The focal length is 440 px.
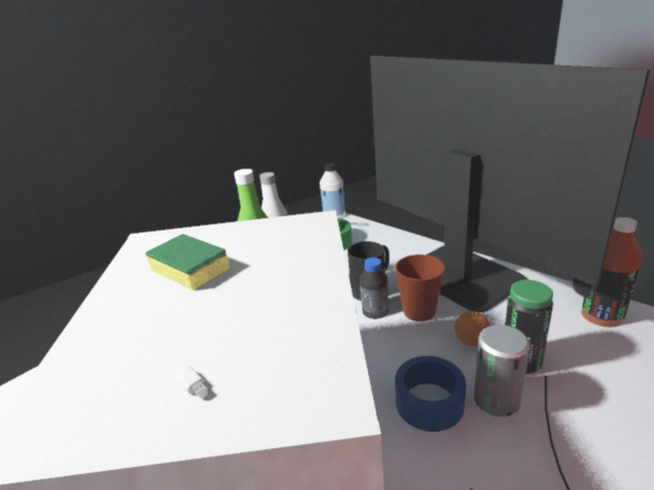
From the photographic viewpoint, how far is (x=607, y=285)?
0.738m

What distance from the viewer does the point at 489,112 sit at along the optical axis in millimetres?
751

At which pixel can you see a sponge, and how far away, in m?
(188,260), 0.514 m

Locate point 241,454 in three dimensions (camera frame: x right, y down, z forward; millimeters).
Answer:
(-61, 150, 318)

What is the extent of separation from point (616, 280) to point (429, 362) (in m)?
0.348

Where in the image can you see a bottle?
(614, 278)

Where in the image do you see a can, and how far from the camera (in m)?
[501,370], 0.589 m

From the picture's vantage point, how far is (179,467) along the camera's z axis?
32.0 centimetres

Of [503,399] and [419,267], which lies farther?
[419,267]

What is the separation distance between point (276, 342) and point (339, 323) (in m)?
0.064

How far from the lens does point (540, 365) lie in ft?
2.274

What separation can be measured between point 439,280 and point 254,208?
35.5cm

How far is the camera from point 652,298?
2185mm

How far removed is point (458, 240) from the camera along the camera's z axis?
2.895ft

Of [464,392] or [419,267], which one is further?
[419,267]

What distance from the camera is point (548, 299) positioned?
63.2cm

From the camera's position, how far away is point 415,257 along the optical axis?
854 millimetres

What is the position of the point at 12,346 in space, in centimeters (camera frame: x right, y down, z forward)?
(-165.7, 53.7, 237.8)

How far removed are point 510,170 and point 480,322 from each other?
0.265m

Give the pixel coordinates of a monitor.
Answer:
(506,161)

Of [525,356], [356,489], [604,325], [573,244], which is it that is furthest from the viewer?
[604,325]
